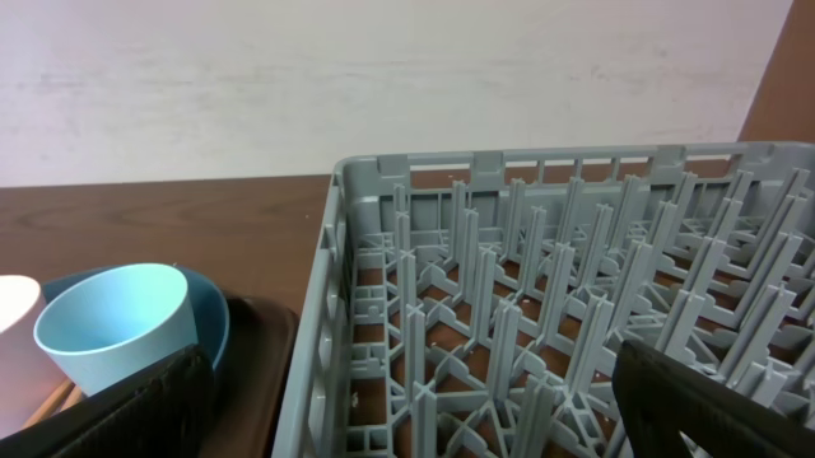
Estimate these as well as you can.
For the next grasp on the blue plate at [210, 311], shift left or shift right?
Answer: Left, as far as I can tell.
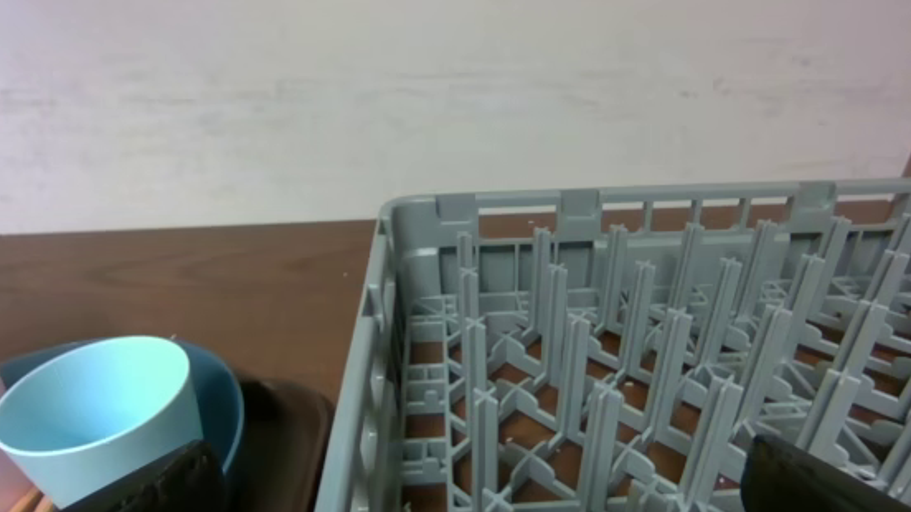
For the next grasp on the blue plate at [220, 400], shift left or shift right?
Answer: Left, as far as I can tell.
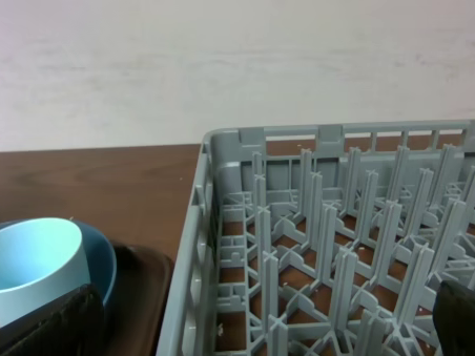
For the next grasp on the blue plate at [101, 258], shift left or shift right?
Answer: Left, as far as I can tell.
